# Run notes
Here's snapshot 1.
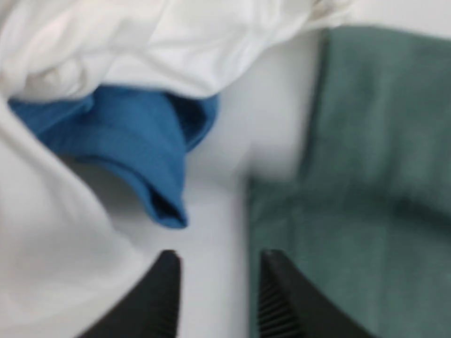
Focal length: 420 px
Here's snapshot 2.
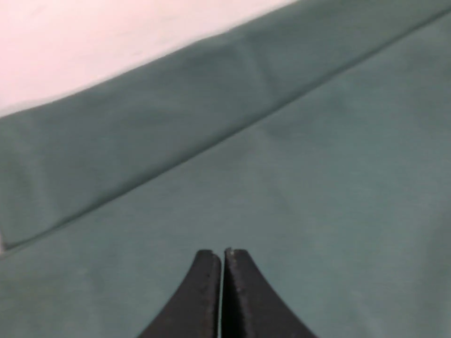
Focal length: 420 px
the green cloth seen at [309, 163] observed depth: 17.8 cm
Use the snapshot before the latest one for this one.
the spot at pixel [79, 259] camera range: 14.1 cm
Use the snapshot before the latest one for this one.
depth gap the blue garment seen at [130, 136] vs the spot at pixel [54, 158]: 2.4 cm
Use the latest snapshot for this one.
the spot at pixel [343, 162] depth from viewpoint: 17.6 cm
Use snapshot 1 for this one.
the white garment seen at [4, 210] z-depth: 12.5 cm
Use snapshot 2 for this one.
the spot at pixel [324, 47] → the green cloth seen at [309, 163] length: 5.0 cm
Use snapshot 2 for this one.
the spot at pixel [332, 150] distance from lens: 17.7 cm
